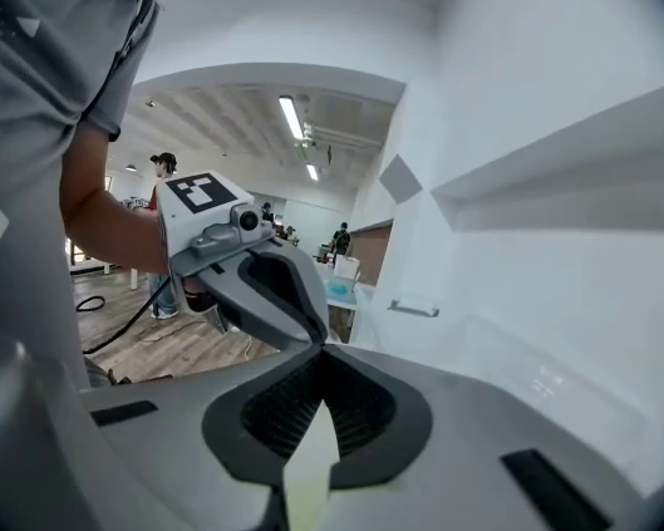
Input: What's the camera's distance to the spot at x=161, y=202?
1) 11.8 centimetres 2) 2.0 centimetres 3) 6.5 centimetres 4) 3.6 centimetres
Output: 1
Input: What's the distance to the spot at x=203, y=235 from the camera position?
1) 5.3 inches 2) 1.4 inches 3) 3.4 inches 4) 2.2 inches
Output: 1
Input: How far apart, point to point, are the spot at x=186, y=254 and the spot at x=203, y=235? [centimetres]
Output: 2.1 centimetres
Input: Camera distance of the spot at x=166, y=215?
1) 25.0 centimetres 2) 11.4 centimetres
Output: 2
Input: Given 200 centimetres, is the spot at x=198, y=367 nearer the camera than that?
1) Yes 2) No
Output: 1
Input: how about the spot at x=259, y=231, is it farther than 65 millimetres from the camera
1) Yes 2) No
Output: 1
